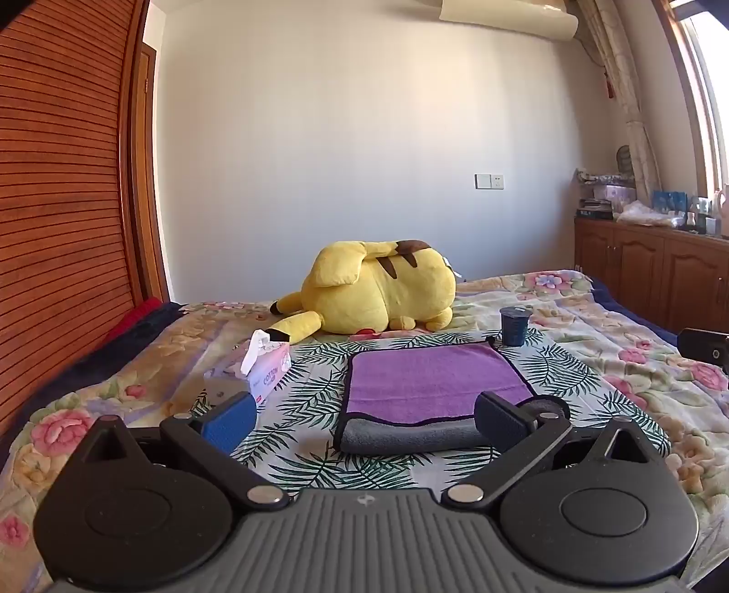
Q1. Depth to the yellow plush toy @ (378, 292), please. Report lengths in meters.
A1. About 0.802 m

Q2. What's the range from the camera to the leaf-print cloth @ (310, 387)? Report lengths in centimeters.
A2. About 53.5 cm

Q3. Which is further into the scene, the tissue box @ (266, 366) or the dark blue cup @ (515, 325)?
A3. The dark blue cup

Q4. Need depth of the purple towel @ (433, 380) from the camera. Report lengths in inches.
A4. About 20.7 in

